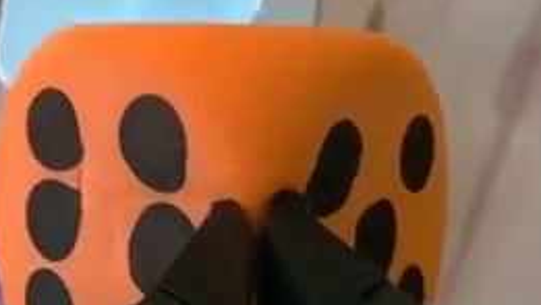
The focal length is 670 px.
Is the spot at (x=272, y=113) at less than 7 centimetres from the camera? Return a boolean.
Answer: False
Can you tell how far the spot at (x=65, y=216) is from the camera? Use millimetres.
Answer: Maybe 124 millimetres.
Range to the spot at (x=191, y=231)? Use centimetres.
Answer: Estimated at 10.8 centimetres.
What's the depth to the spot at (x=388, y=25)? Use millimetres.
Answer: Maybe 306 millimetres.
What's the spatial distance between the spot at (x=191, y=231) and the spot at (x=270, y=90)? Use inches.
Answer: 1.0 inches
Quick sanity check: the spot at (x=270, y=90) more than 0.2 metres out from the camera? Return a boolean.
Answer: False
